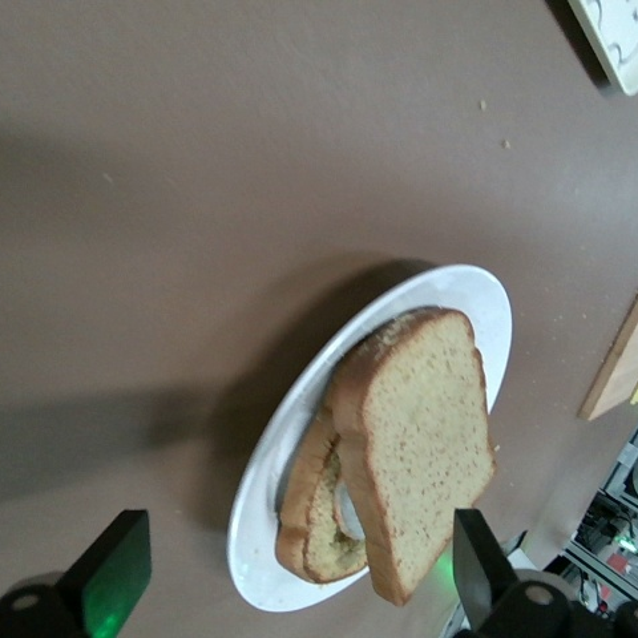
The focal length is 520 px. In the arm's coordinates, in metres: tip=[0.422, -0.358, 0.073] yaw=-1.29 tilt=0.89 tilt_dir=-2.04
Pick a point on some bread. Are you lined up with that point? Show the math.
Bread: pixel (406, 395)
Spot straight below the gripper: (186, 399)
Gap right in the picture: about 0.089 m
Gap up in the picture: about -0.029 m
Picture right, in the arm's axes = (cos(yaw), sin(yaw)) = (cos(-1.29), sin(-1.29)) = (0.277, -0.961)
Picture up, in the arm's axes = (-sin(yaw), cos(yaw)) = (0.961, 0.277)
Move = gap right * picture right + gap up * picture up = 0.089 * (0.277, -0.961) + (-0.029) * (0.961, 0.277) = (-0.003, -0.094) m
Target = tip + move = (0.422, -0.358) + (-0.003, -0.094) = (0.419, -0.452) m
Length of the move = sqrt((-0.003)^2 + (-0.094)^2) = 0.094 m
Lined up (within 0.02 m)? 0.094 >= 0.02, so no
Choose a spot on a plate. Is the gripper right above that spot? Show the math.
Plate: pixel (468, 289)
Spot straight below the gripper: (186, 399)
Gap right in the picture: about 0.155 m
Gap up in the picture: about -0.006 m, after correcting for the viewing angle (in raw pixels, the point is above the landing spot)
Picture right, in the arm's axes = (cos(yaw), sin(yaw)) = (cos(-1.29), sin(-1.29)) = (0.277, -0.961)
Picture up, in the arm's axes = (-sin(yaw), cos(yaw)) = (0.961, 0.277)
Move = gap right * picture right + gap up * picture up = 0.155 * (0.277, -0.961) + (-0.006) * (0.961, 0.277) = (0.037, -0.151) m
Target = tip + move = (0.422, -0.358) + (0.037, -0.151) = (0.459, -0.509) m
Length of the move = sqrt(0.037^2 + (-0.151)^2) = 0.155 m
Lined up (within 0.02 m)? 0.155 >= 0.02, so no
